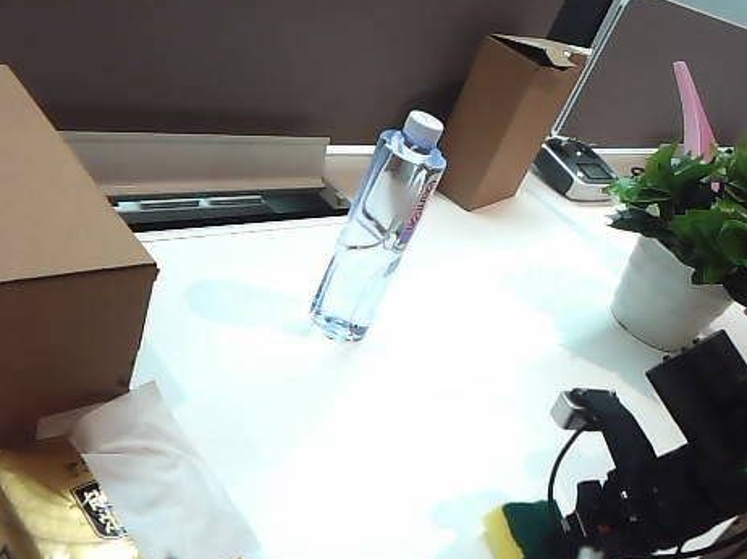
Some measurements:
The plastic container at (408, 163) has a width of 2.3 inches.
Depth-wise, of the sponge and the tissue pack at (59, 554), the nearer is the tissue pack.
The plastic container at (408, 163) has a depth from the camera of 24.3 inches.
